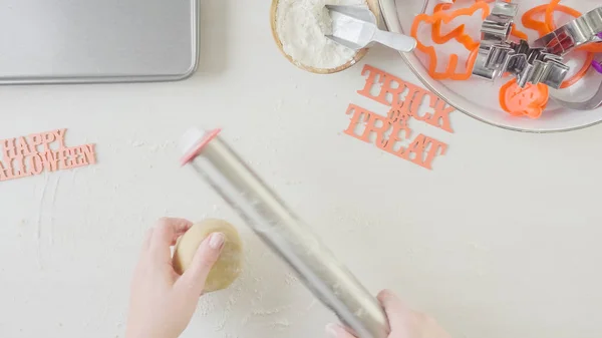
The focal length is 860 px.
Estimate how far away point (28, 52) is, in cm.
91.7
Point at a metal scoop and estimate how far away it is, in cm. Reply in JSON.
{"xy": [363, 29], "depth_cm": 90.8}
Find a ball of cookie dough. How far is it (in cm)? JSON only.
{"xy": [226, 257], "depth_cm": 88.6}
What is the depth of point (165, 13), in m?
0.931
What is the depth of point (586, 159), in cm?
96.7
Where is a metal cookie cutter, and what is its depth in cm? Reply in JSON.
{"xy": [527, 64], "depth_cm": 90.8}
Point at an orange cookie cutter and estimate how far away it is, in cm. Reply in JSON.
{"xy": [524, 98], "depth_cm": 93.1}
